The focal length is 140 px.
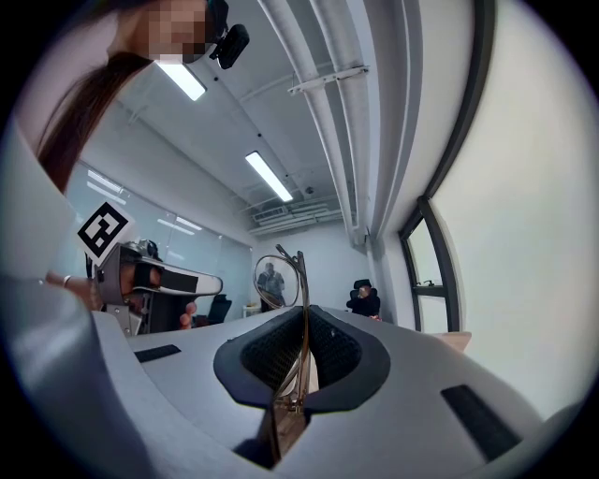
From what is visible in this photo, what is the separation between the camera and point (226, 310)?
2215 millimetres

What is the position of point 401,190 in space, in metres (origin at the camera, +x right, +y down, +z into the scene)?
(0.839, -0.414, 1.048)

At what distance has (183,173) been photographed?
2.213m

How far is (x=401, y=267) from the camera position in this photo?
69.10 inches

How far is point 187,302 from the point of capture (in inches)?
5.40

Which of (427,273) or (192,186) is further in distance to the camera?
(192,186)

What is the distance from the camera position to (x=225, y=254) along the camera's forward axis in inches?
121.36

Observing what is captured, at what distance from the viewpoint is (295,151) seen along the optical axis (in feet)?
7.393

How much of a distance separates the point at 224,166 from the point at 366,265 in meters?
3.679

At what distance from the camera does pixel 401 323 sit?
1.512 metres

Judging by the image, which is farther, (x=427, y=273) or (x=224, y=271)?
(x=224, y=271)

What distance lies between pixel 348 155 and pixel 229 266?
135.94 inches

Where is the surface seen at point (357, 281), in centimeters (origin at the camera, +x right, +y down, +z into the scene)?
(101.4, 81.3, 253.7)

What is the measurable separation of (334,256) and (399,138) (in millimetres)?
2716

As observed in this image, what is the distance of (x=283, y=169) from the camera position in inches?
108.17

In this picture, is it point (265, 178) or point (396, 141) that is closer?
point (396, 141)

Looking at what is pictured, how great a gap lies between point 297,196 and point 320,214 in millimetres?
757

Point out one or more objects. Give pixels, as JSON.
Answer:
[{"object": "glasses", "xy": [280, 282]}]
